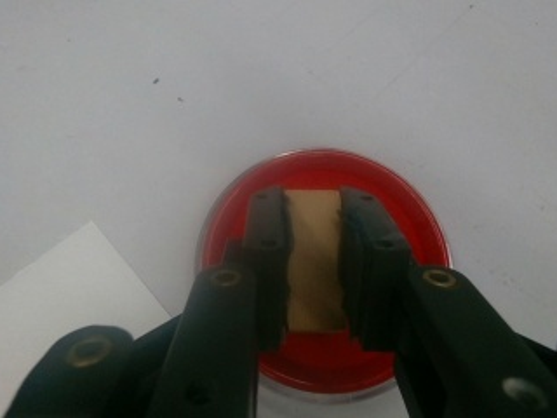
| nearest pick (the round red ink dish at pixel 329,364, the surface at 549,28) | The round red ink dish at pixel 329,364. |
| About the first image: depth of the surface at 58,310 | 125 mm. |
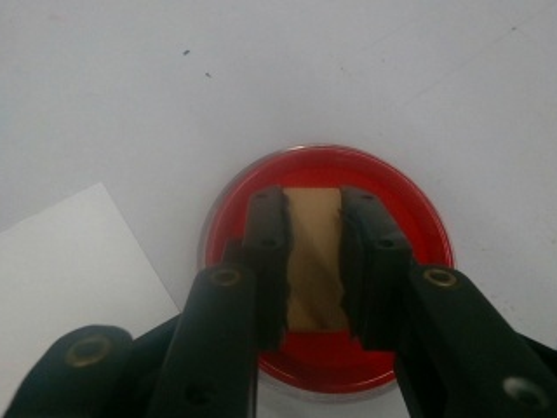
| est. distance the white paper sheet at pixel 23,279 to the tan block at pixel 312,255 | 95 mm. |
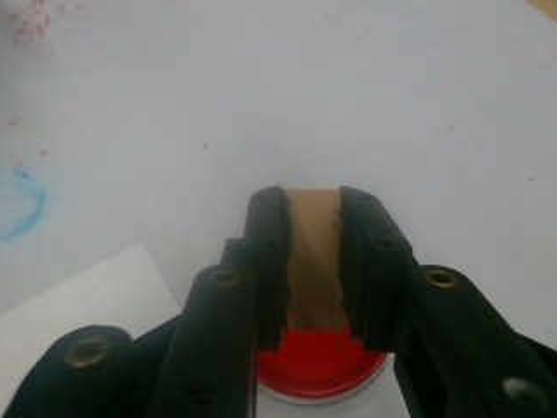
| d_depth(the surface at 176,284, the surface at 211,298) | 108 mm. |
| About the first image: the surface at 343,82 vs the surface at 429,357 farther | The surface at 343,82. |
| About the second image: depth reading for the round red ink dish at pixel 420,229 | 121 mm. |
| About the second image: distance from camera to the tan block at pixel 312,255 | 97 mm. |
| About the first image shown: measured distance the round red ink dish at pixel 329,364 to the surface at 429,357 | 48 mm. |
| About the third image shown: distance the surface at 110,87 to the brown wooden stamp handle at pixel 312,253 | 190 mm. |
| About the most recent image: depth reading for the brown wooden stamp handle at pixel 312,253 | 98 mm. |
